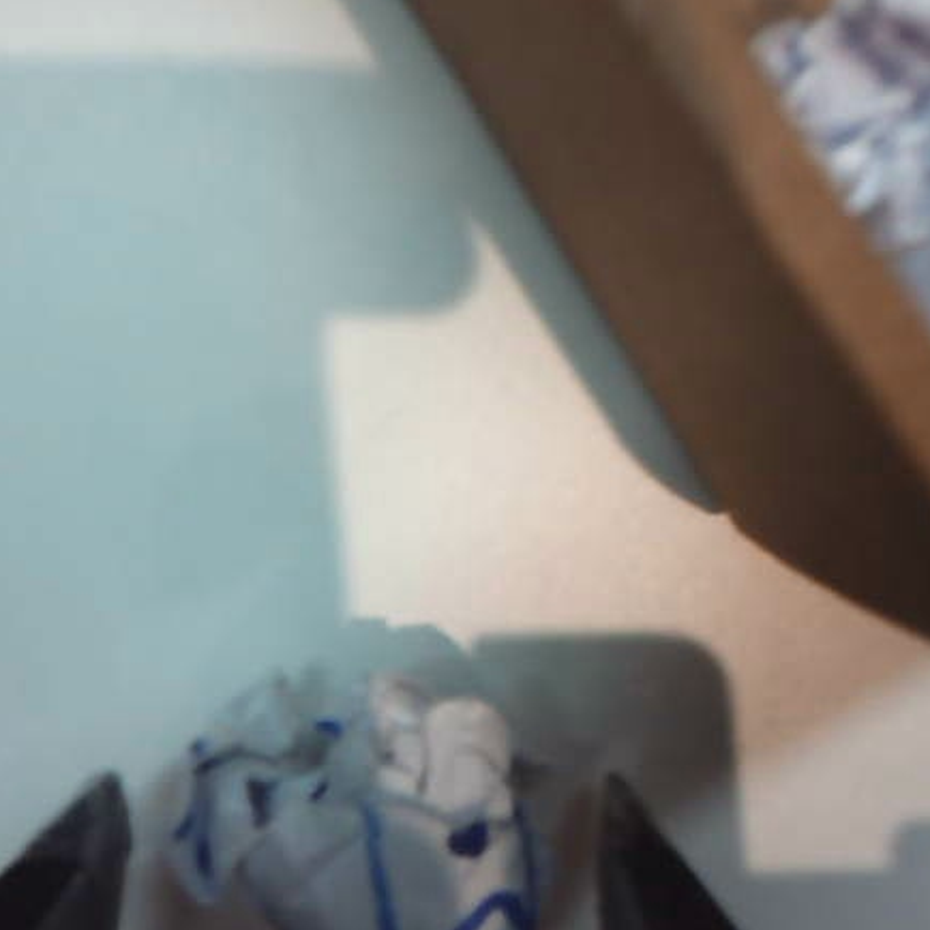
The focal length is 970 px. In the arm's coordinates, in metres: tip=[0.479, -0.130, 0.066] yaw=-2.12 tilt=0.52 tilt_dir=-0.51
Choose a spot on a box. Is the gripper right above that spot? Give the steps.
Box: pixel (592, 26)
Going straight down, the gripper lands at: (360, 814)
Gap right in the picture ≈ 0.017 m
Gap up in the picture ≈ 0.063 m
Picture right, in the arm's axes = (cos(yaw), sin(yaw)) = (cos(-2.12), sin(-2.12)) = (-0.522, -0.853)
Picture up, in the arm's axes = (-sin(yaw), cos(yaw)) = (0.853, -0.522)
Move = gap right × picture right + gap up × picture up = 0.017 × (-0.522, -0.853) + 0.063 × (0.853, -0.522) = (0.045, -0.047) m
Goal = tip + move = (0.479, -0.130) + (0.045, -0.047) = (0.524, -0.177) m
Length of the move = √(0.045² + (-0.047)²) = 0.065 m
Lined up (within 0.02 m)? 0.065 ≥ 0.02, so no
